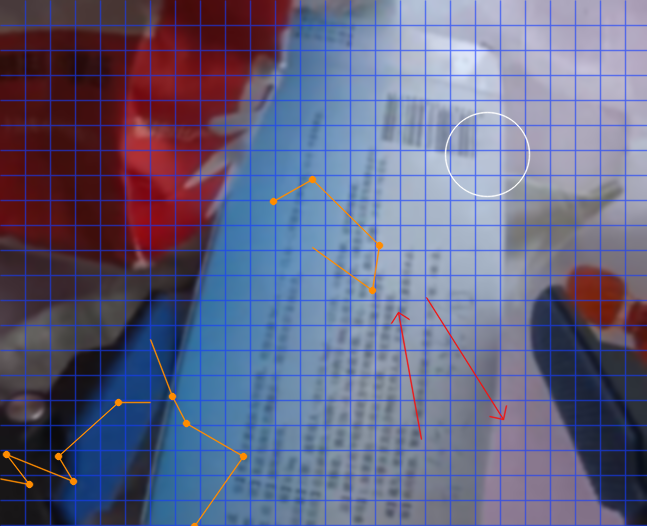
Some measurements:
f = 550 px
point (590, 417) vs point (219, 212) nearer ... point (590, 417)
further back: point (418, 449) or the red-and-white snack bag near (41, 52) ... point (418, 449)
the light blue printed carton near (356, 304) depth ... 116 mm
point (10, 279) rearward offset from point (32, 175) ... 53 mm
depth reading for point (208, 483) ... 99 mm
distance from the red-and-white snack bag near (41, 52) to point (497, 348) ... 107 mm
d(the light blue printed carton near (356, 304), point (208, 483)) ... 48 mm
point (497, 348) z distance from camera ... 114 mm
